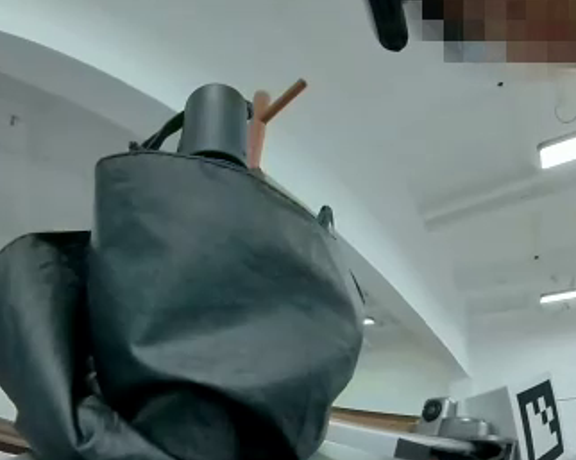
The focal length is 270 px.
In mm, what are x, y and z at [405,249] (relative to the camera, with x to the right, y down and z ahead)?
(1169, 157, 2797)

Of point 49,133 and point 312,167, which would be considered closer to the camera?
point 312,167

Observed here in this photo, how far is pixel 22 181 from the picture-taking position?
269.5 centimetres

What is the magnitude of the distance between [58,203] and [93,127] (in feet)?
5.482

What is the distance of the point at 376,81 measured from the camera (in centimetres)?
190.4

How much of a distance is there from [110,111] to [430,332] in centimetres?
354.1

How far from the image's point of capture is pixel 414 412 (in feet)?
14.455

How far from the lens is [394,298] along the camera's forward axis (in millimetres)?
2401

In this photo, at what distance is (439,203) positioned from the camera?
2.941 metres

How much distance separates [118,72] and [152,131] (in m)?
0.301

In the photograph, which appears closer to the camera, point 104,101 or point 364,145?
point 104,101

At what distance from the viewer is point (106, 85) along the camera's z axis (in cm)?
95.1

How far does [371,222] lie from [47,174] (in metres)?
3.837

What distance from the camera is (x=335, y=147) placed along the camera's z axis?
2175 millimetres

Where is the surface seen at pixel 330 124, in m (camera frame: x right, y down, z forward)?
(0.325, -0.776, 2.110)

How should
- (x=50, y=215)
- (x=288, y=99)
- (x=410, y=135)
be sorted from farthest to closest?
(x=50, y=215) → (x=410, y=135) → (x=288, y=99)

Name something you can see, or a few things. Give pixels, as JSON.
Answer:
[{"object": "folded black umbrella", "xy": [197, 321]}]

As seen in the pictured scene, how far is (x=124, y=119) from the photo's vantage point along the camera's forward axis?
1.092 m
